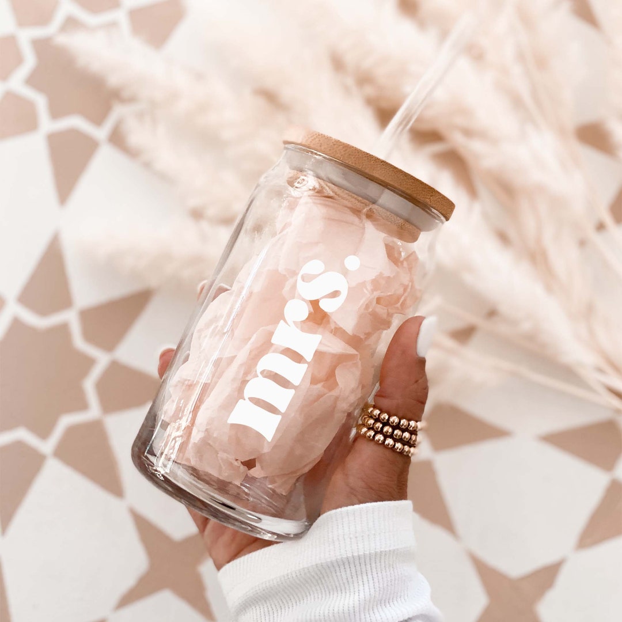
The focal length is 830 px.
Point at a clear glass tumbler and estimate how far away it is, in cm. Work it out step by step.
Pixel: (290, 336)
Endpoints: (207, 514), (374, 159)
Size in the image = √((374 - 207)² + (514 - 159)²) = 392 px
Physical size ≈ 13.4 cm
Distance = focal length × physical size / size in the image = 830 × 13.4 / 392 = 28.4 cm
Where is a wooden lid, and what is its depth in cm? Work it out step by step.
Pixel: (371, 169)
Endpoints: (288, 129), (453, 207)
Size in the image = √((453 - 288)² + (207 - 129)²) = 183 px
Physical size ≈ 6.2 cm
Distance = focal length × physical size / size in the image = 830 × 6.2 / 183 = 28.1 cm
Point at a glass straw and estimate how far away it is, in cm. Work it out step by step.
Pixel: (426, 84)
Endpoints: (378, 155), (474, 12)
Size in the image = √((474 - 378)² + (155 - 12)²) = 172 px
Physical size ≈ 6.5 cm
Distance = focal length × physical size / size in the image = 830 × 6.5 / 172 = 31.4 cm
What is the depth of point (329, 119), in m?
0.388
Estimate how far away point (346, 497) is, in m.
0.308
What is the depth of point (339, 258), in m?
0.278
